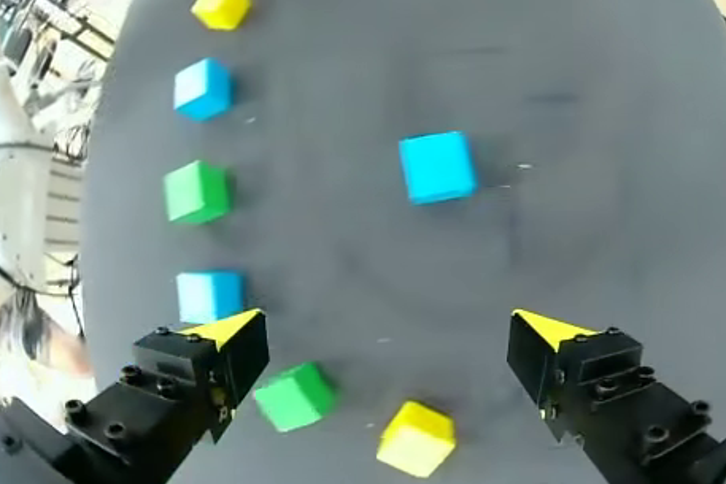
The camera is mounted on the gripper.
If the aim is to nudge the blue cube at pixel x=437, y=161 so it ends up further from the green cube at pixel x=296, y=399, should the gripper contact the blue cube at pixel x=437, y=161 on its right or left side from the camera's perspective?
Left
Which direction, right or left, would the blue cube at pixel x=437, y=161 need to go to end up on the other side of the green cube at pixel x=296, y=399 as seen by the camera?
Left
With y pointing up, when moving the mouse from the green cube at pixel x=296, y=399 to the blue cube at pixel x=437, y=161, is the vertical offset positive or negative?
Positive
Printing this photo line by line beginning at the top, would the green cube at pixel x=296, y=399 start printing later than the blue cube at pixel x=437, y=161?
Yes
